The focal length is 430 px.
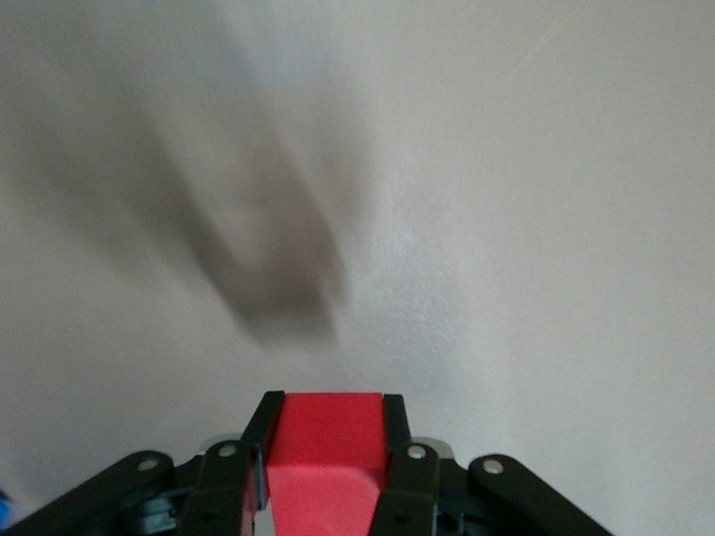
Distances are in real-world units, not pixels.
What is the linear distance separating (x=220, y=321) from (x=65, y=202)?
0.246ft

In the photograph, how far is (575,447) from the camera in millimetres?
258

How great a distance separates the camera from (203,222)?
17.2 centimetres

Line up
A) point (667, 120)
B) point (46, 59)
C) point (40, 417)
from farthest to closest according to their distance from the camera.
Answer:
point (40, 417) > point (667, 120) > point (46, 59)

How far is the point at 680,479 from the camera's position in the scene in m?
0.277

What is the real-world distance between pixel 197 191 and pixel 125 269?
0.150 ft

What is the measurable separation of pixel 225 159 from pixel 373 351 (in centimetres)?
11.0

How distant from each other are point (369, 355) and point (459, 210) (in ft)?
0.268

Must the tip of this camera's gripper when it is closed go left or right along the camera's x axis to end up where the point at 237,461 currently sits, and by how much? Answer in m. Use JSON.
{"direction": "left", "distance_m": 0.022}

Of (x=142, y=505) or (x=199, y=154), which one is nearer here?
(x=142, y=505)

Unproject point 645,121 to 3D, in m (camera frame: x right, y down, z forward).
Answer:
(0.116, -0.062, 0.175)

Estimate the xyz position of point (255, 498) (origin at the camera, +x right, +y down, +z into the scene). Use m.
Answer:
(-0.029, 0.061, 0.116)

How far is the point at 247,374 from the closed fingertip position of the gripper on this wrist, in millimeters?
63

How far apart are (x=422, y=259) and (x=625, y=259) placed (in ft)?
0.320

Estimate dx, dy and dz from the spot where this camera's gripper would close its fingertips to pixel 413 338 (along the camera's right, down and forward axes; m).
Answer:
(0.036, -0.030, 0.047)

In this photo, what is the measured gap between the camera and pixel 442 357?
0.219 metres

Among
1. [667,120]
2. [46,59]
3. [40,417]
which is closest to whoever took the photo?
[46,59]

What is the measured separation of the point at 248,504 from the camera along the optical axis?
94 mm

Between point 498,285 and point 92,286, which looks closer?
point 92,286

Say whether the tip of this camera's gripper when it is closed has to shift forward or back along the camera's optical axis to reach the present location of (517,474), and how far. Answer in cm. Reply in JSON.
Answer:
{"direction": "back", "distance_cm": 5.9}

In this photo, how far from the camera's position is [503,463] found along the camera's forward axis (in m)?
0.108

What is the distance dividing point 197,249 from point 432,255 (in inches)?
3.92

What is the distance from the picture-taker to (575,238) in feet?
0.637

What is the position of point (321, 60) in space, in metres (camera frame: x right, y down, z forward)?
(-0.014, -0.075, 0.152)

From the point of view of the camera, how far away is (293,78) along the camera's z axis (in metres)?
0.154

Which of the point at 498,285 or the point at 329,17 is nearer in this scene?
the point at 329,17

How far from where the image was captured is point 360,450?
118 millimetres
